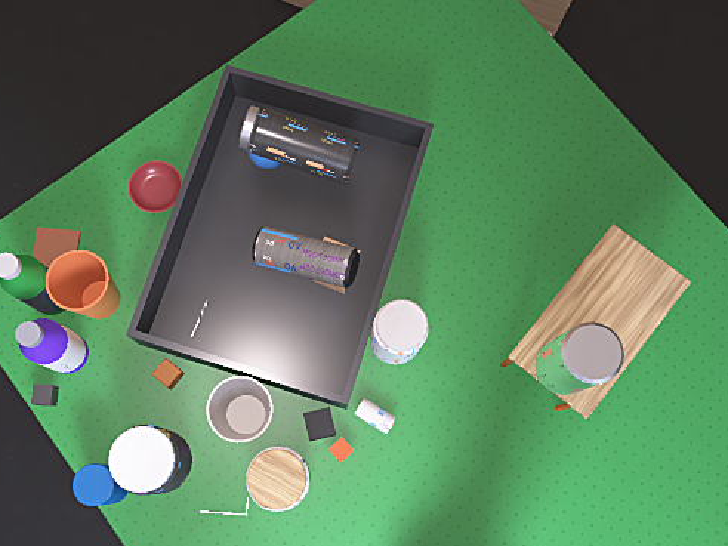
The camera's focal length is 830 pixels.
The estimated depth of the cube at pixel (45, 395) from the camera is 108cm.
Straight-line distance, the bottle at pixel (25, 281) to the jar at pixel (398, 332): 46cm.
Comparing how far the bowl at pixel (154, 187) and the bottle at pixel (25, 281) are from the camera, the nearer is the bottle.
